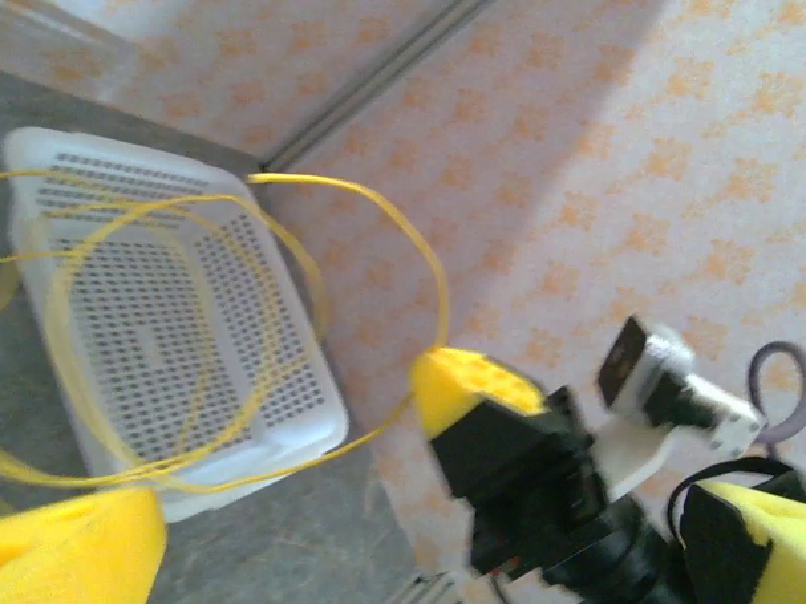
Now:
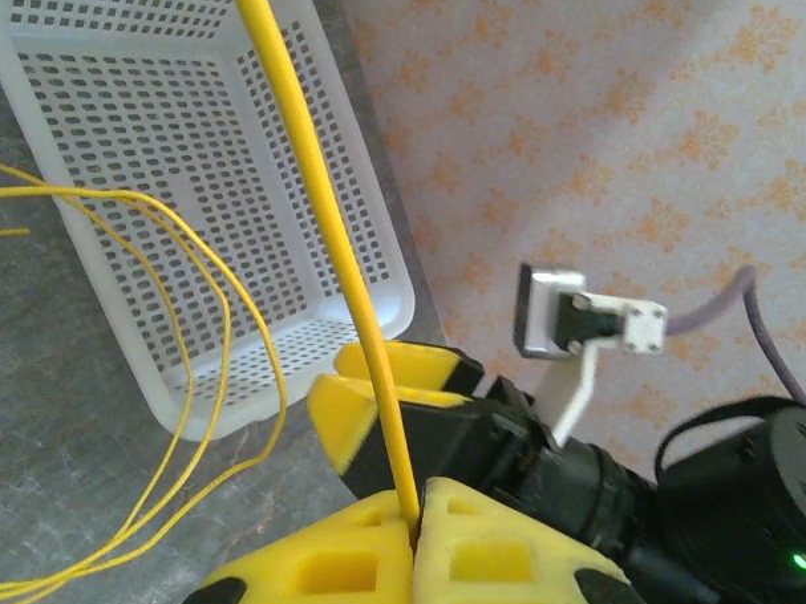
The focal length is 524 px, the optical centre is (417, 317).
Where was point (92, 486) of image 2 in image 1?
hidden
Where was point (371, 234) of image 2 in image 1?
[306, 367]
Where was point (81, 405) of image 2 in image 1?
hidden
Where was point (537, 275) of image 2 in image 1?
moved
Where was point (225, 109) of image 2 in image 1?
[184, 279]
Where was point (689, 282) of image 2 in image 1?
[574, 390]
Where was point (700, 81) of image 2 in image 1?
[545, 241]
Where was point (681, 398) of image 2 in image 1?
hidden
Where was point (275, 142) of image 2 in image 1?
[224, 302]
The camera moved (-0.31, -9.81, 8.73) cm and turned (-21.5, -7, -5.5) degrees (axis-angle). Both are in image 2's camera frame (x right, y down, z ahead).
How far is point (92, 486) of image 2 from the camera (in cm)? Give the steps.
In image 1: hidden, so can't triangulate
Estimated depth ≈ 37.2 cm
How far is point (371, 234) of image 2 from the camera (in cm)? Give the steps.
In image 1: (306, 367)
Lens distortion: small
With the camera's turn undone = (306, 367) rotated by (21.5, 7, 5.5) degrees = (375, 159)
Disparity in y = 159 - 234 = -75 px
Pixels from centre = 159 - 317 = -158 px
Depth = (focal length × move down - pixels from centre × move ahead) / disparity = (524 × (-9.81) - (-158) × 8.73) / (-75) = (-5140.44 - (-1379.34)) / (-75) = -3761.1 / (-75) = 50.1 cm
